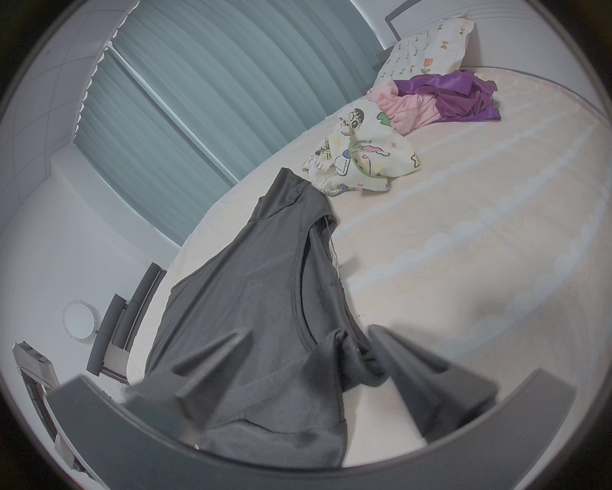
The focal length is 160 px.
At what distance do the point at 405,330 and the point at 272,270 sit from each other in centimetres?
16.7

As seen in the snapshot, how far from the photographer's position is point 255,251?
280 mm

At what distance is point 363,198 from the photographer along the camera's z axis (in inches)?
8.30

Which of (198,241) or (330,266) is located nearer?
(330,266)

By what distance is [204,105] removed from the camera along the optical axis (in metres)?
1.02

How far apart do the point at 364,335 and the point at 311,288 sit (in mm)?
72

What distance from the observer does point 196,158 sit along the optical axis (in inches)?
53.34

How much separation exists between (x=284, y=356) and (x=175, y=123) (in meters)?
1.98

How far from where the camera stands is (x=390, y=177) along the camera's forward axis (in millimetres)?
200

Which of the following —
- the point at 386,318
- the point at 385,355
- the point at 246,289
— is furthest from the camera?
the point at 246,289

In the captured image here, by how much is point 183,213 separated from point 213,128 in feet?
3.85

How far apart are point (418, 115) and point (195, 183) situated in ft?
6.54

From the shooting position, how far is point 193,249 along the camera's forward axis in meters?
0.69

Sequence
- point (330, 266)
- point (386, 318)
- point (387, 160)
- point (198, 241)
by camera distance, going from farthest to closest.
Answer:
point (198, 241), point (387, 160), point (330, 266), point (386, 318)

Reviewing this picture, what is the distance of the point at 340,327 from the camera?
0.372 ft

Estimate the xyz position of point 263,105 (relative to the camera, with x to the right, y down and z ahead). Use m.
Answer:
(-0.347, -1.147, 1.090)

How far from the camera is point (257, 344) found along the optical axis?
0.16m

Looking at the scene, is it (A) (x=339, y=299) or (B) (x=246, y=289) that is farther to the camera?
(B) (x=246, y=289)

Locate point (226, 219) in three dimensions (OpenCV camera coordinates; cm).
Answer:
(-31.8, -10.1, 62.1)

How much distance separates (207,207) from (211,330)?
77.01 inches

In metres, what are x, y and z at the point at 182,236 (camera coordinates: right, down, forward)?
(-1.818, -0.128, 2.097)

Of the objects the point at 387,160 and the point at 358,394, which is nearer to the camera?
the point at 358,394

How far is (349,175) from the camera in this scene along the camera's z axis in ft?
0.57
